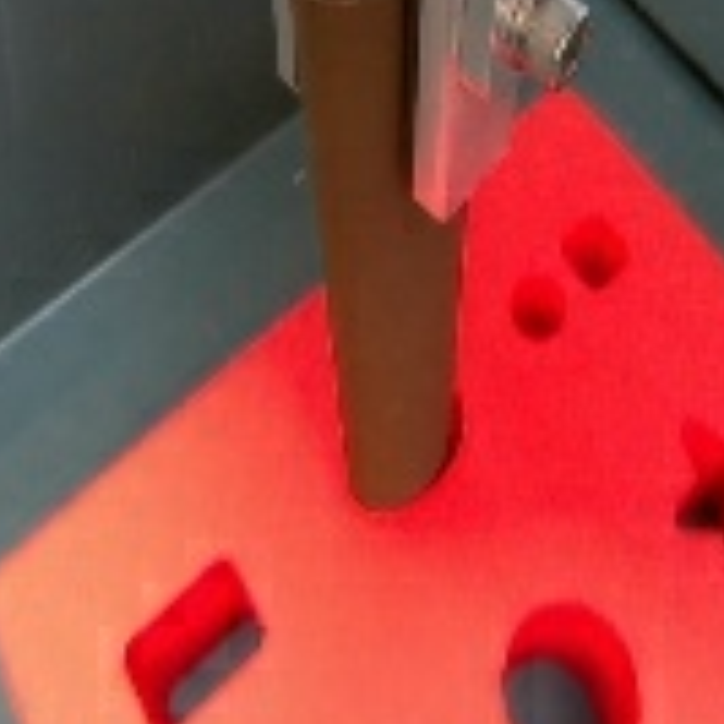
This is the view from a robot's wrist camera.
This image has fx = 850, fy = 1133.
[INFO] the surface at column 585, row 329 depth: 265 mm
[INFO] estimated depth of the surface at column 672, row 694: 227 mm
[INFO] more remote of the surface at column 383, row 204 and the surface at column 557, row 410: The surface at column 557, row 410
[INFO] the surface at column 623, row 372 camera distance: 260 mm
[INFO] camera range gap the surface at column 13, row 215 over the surface at column 410, row 329: 135 mm
